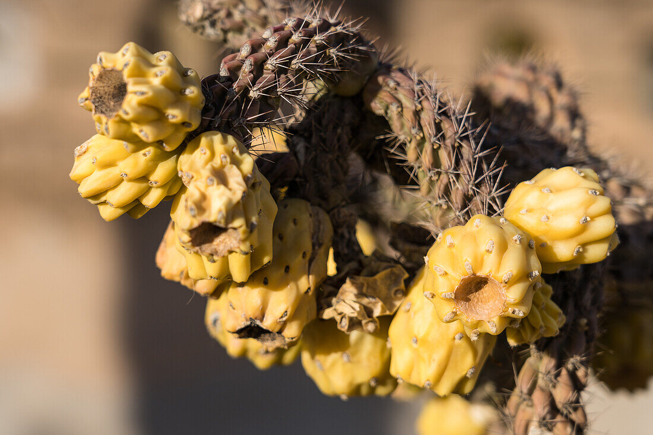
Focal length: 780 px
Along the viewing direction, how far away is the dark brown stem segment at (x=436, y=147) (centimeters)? 23.3 centimeters.
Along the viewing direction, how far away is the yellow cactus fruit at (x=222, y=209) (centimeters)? 18.8 centimeters.
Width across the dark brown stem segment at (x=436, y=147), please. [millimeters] 23 millimeters.
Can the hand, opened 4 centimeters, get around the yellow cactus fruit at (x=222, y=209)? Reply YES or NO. YES.
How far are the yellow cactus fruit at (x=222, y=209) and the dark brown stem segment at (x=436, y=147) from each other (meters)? 0.076 meters.
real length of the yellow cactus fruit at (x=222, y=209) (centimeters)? 3.8 centimeters.
